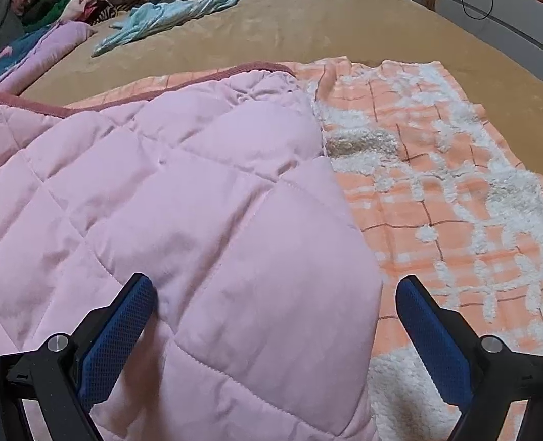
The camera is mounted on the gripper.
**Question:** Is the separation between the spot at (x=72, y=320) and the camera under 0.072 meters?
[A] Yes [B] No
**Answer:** [B] No

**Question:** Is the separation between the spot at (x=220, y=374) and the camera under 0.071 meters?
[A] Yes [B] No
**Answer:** [B] No

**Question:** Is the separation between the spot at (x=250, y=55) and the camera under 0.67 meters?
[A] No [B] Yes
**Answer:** [B] Yes

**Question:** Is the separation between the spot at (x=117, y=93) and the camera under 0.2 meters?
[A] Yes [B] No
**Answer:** [B] No

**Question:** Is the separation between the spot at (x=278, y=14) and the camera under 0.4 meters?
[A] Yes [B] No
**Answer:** [B] No

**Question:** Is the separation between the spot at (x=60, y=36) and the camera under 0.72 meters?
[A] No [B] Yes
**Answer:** [A] No

